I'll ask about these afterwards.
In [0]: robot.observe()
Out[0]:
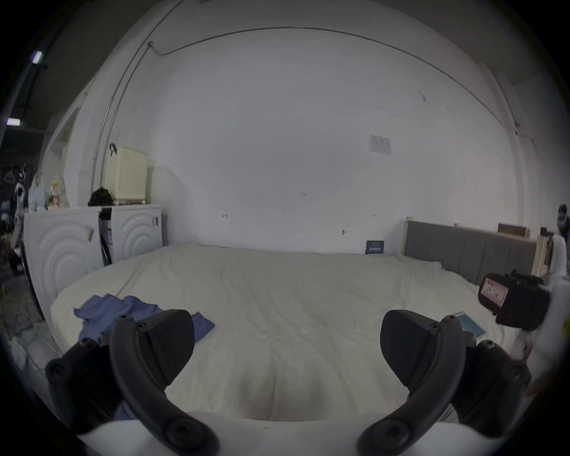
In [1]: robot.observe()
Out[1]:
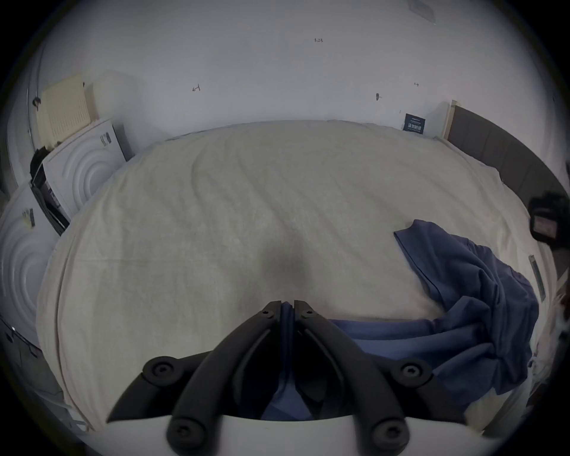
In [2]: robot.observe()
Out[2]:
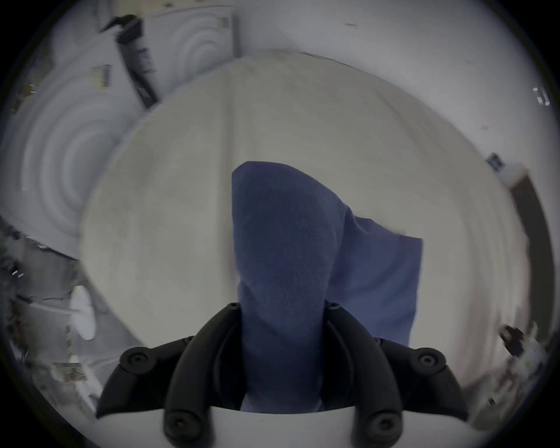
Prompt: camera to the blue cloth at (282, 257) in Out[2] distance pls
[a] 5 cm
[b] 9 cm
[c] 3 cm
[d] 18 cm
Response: b

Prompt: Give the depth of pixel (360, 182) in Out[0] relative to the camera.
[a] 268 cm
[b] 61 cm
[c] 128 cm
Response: c

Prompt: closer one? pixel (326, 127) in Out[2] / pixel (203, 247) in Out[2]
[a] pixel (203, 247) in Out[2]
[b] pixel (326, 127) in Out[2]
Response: a

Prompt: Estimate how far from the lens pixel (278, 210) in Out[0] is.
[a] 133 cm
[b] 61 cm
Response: a

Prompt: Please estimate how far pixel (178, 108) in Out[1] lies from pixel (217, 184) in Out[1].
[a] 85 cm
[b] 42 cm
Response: a

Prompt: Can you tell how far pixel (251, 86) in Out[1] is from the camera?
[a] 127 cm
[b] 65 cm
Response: b

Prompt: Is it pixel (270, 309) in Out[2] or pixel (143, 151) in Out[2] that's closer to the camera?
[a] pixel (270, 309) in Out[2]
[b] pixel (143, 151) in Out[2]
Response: a

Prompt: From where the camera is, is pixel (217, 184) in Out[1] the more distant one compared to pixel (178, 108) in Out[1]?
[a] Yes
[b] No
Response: b

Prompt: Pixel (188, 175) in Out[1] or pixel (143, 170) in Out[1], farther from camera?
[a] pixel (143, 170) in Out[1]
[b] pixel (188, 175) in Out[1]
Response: a

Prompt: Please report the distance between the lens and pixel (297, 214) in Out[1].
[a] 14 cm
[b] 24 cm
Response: b

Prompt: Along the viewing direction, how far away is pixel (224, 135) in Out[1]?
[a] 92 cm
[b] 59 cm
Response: b

